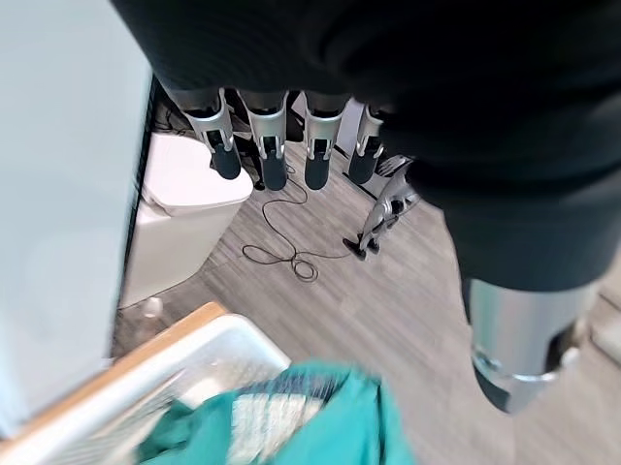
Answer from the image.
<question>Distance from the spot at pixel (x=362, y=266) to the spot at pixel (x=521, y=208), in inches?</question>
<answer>63.3 in</answer>
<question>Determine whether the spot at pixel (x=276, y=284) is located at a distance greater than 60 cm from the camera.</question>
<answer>Yep</answer>
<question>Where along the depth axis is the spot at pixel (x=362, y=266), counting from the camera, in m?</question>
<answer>1.655 m</answer>
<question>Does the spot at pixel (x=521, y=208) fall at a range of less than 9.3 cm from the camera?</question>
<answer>Yep</answer>
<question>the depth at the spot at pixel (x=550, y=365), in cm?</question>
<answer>11.0 cm</answer>
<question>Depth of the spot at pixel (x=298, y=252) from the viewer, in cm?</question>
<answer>150.0 cm</answer>
